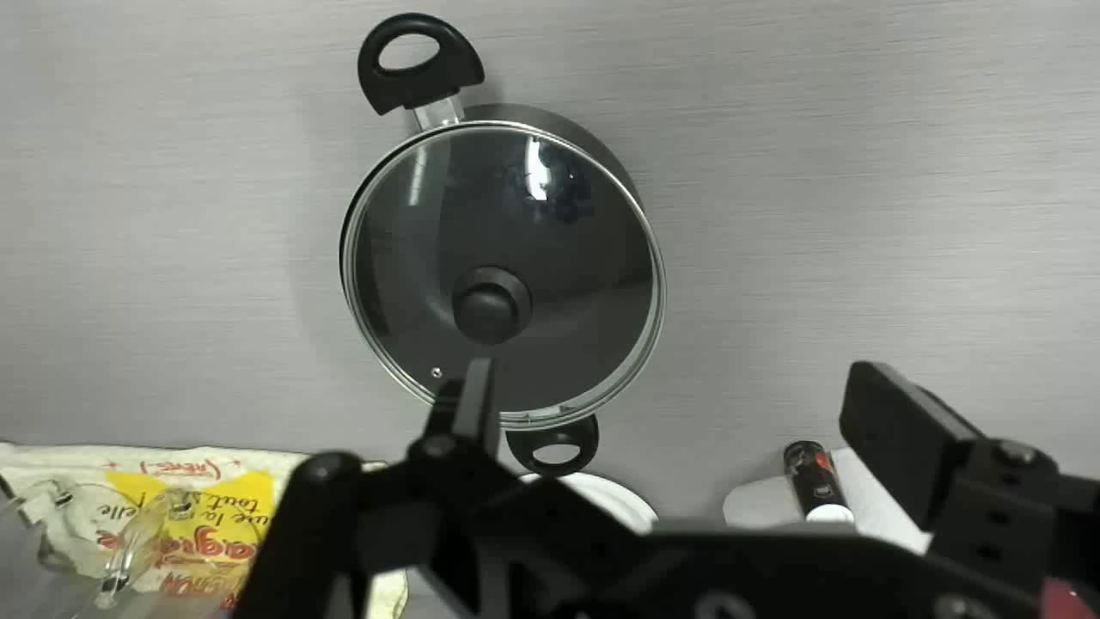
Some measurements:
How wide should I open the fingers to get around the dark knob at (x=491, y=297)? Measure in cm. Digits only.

5.3

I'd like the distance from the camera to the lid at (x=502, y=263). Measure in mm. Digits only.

466

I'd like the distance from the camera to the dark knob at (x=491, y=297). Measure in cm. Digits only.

42.6

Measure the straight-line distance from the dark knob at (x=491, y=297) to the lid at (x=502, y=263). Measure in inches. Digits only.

1.9

